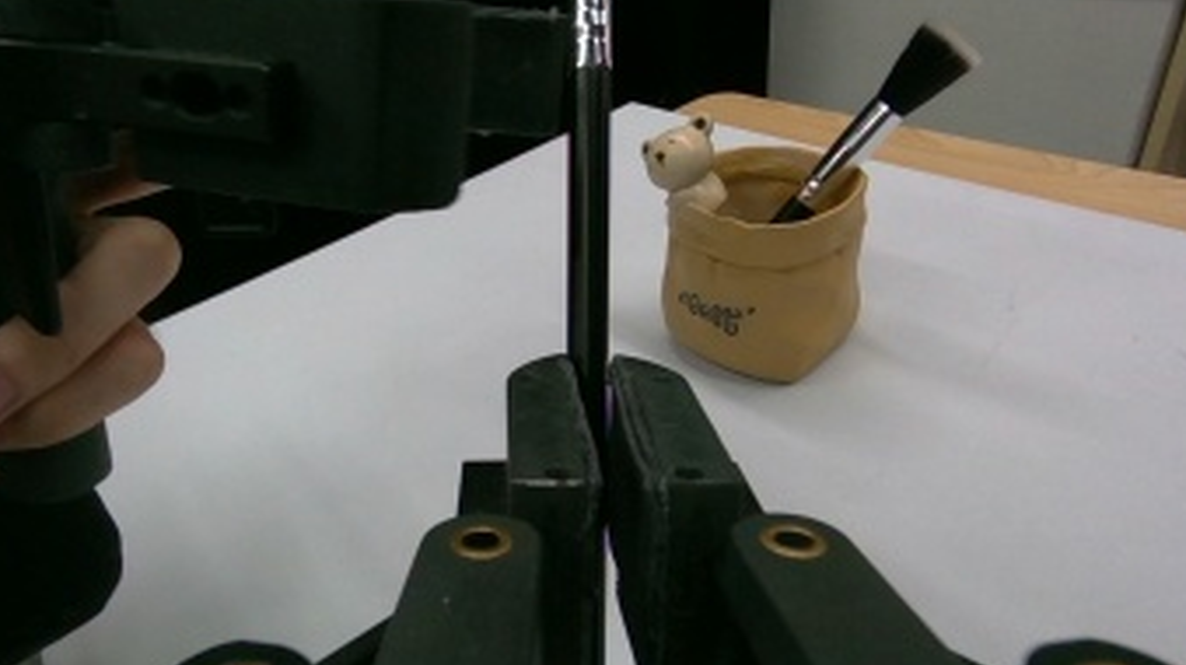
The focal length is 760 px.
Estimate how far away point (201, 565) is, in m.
0.305
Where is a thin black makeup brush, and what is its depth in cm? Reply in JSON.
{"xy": [589, 218], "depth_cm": 8.8}
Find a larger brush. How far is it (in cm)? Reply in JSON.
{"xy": [886, 113], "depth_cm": 28.3}
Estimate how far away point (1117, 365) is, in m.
0.295
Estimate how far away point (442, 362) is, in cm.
38.7
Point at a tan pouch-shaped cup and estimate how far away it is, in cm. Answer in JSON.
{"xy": [764, 285], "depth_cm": 29.6}
